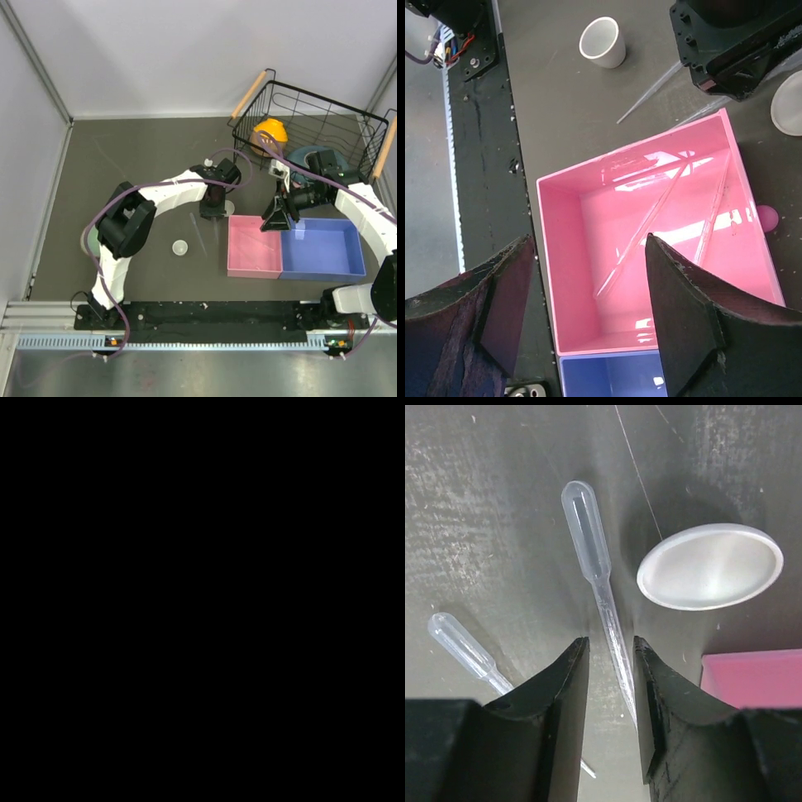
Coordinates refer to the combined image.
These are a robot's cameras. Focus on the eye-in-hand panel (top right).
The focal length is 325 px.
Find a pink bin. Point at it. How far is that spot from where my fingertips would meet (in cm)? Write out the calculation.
Where the fingertips would meet: at (588, 245), depth ≈ 14.9 cm
Pink bin: at (549, 265), depth ≈ 27.2 cm
Ahead = object depth − fingertip depth = 27.2 − 14.9 = 12.3 cm
Right of the fingertips ≈ -3.6 cm
Down from the fingertips ≈ 3.3 cm
Total distance = √(ahead² + right² + down²) = √(12.3² + (-3.6)² + 3.3²) = 13.2 cm
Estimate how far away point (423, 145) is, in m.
0.51
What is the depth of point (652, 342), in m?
0.23
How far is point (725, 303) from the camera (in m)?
0.08
